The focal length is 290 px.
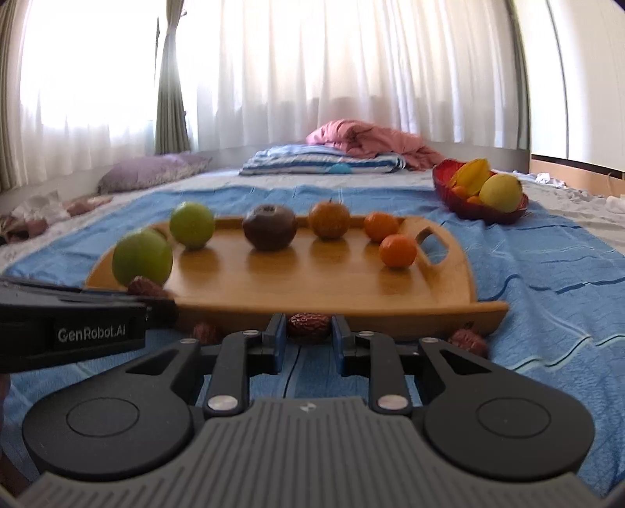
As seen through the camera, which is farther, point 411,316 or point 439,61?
point 439,61

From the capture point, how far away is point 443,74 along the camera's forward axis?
4.616 ft

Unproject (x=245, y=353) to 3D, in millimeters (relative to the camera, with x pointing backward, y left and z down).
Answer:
(-82, 19, 31)

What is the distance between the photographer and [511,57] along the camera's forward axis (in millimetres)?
1245

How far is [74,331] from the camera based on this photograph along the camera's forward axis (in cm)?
6.4

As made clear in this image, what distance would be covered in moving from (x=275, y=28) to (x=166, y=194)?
143.1cm

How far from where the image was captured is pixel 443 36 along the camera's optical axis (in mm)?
1300

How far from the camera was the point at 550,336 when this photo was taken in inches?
5.82

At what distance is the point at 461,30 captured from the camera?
1.253 m

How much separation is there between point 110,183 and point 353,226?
1.381 m

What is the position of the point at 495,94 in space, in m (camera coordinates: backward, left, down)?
(-1.366, -1.173, -0.971)

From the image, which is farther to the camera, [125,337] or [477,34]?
[477,34]

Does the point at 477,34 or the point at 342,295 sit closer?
the point at 342,295

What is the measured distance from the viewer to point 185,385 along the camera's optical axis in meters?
0.068

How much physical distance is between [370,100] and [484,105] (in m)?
0.739

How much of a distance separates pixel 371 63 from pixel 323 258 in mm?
1658

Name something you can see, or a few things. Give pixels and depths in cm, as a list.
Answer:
- tray [449,289]: 20.9 cm

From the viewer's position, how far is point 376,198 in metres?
0.605
